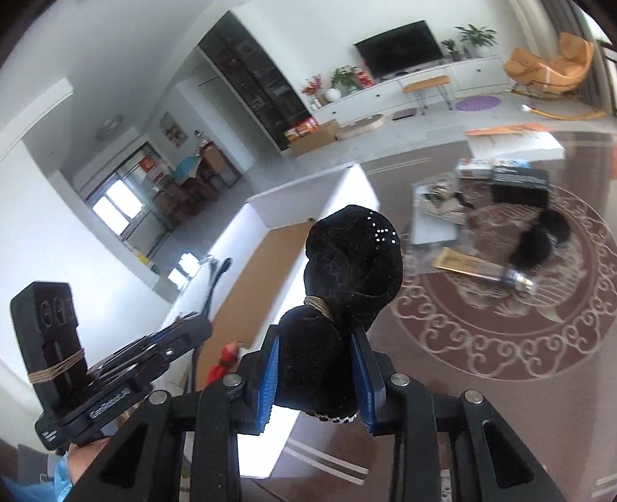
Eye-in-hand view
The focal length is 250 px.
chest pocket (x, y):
chest pocket not found
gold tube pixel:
(484, 269)
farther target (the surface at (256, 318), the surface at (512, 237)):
the surface at (256, 318)
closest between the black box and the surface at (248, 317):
the black box
